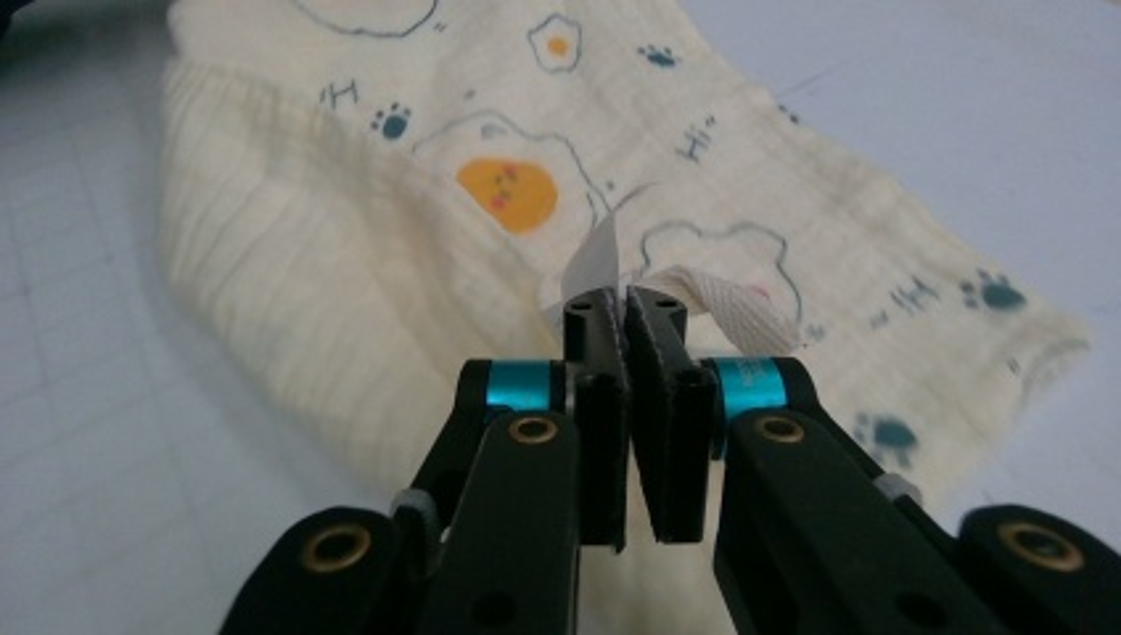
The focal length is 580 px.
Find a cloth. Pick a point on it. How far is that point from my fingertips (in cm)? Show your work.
Where the fingertips would meet: pixel (605, 350), depth ≈ 11.2 cm
Cloth: pixel (421, 146), depth ≈ 20.7 cm
Ahead = object depth − fingertip depth = 20.7 − 11.2 = 9.5 cm
Right of the fingertips ≈ -5.9 cm
Down from the fingertips ≈ -6.8 cm
Distance = √(ahead² + right² + down²) = √(9.5² + (-5.9)² + (-6.8)²) = 13.1 cm
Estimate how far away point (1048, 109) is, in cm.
22.9
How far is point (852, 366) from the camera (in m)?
0.163
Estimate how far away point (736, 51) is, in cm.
25.1
